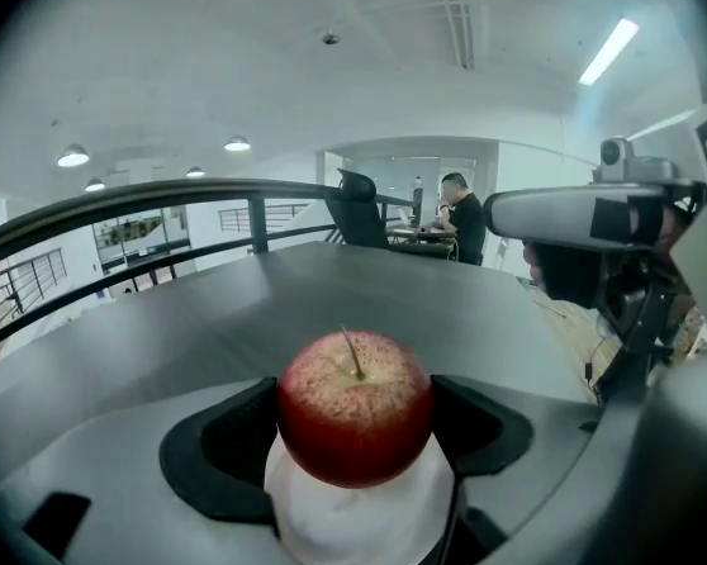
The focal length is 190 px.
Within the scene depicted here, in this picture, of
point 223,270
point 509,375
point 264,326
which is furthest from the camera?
point 223,270

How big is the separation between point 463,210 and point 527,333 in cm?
141.5

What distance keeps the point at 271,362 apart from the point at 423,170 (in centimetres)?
508.8

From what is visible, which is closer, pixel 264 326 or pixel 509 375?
pixel 509 375

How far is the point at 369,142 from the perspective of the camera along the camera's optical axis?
309.6 centimetres

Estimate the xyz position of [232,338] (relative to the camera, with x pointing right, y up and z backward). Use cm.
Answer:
(-15.5, -7.2, -21.6)

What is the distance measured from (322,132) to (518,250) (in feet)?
13.422

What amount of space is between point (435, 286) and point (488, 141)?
11.032ft

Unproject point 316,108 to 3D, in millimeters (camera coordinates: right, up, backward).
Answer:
(-729, 3405, -2929)

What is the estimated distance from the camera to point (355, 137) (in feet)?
9.766

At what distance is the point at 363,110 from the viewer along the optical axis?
2675 mm

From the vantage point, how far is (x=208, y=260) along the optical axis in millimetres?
5636

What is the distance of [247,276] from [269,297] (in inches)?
5.47

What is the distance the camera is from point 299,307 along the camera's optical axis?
29.8 centimetres

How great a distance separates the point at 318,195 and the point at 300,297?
30.47 inches

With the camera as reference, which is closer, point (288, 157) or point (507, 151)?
point (507, 151)

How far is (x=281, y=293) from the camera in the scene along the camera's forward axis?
345 millimetres

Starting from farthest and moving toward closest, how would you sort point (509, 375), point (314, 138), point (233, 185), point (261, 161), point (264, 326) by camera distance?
point (261, 161) → point (314, 138) → point (233, 185) → point (264, 326) → point (509, 375)

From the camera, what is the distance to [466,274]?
1.543ft

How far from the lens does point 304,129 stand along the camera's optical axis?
3.265 metres

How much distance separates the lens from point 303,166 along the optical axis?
3944 mm

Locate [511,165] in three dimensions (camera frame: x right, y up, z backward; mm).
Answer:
(2328, 1743, -2080)

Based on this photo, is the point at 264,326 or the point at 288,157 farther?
the point at 288,157
